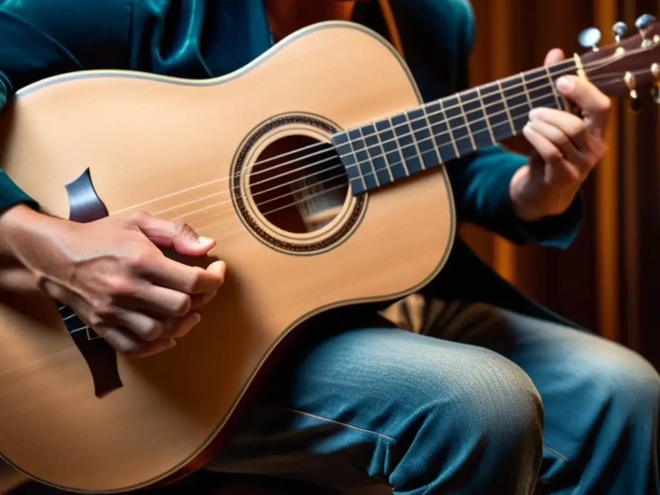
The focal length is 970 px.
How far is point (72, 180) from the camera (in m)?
1.097
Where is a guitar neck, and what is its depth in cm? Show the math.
Pixel: (445, 128)
Edges: (345, 165), (576, 71)
Apparent span = √((576 - 345)² + (165 - 71)²) = 249 px
Actual span ≈ 30.0 cm
Distance = focal length · actual span / apparent span = 970 · 30.0 / 249 = 116.9 cm
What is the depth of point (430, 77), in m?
1.344
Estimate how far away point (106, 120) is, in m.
1.112
